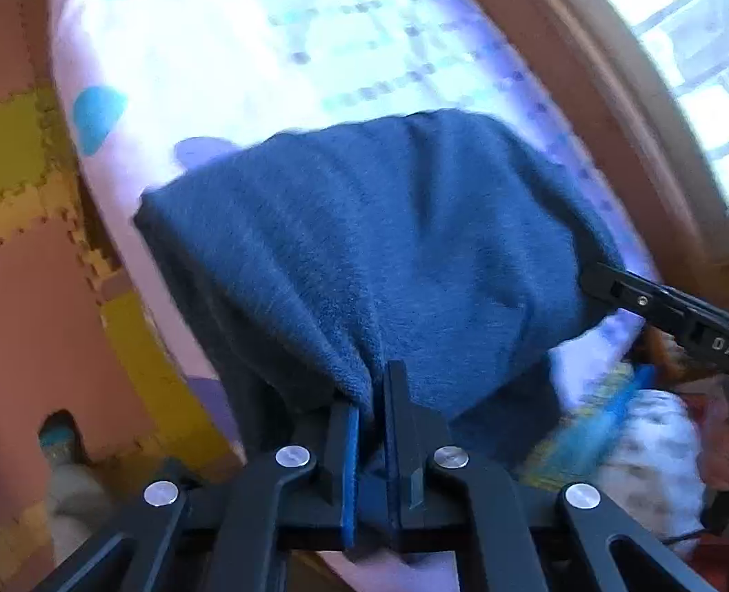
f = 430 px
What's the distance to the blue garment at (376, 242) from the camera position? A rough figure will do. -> 146 mm.
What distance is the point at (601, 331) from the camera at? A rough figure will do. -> 356 mm.
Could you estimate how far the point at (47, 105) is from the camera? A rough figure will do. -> 738 mm.
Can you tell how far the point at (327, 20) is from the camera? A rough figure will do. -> 282 mm.
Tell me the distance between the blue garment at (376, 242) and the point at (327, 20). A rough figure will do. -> 242 mm.
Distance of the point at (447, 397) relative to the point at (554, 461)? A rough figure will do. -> 163 mm.
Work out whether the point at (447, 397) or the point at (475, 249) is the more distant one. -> The point at (475, 249).
